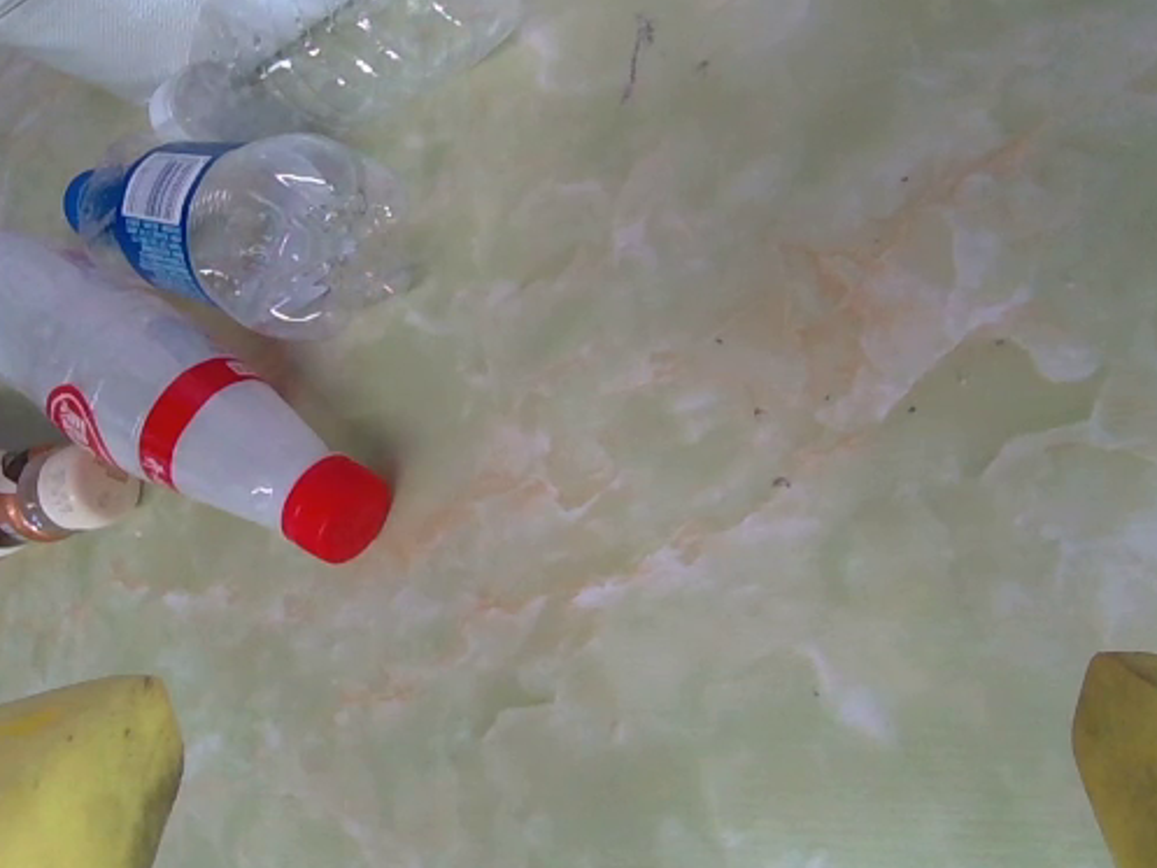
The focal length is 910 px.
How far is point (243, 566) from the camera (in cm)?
31.8
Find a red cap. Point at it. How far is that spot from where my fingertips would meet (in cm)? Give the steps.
Where the fingertips would meet: pixel (624, 710), depth ≈ 9.3 cm
Red cap: pixel (338, 503), depth ≈ 27.1 cm
Forward = object depth - fingertip depth = 27.1 - 9.3 = 17.8 cm
Right of the fingertips ≈ -8.2 cm
Down from the fingertips ≈ 0.8 cm
Distance = sqrt(forward^2 + right^2 + down^2) = sqrt(17.8^2 + (-8.2)^2 + 0.8^2) = 19.6 cm
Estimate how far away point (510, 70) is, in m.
0.298
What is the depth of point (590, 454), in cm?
25.9
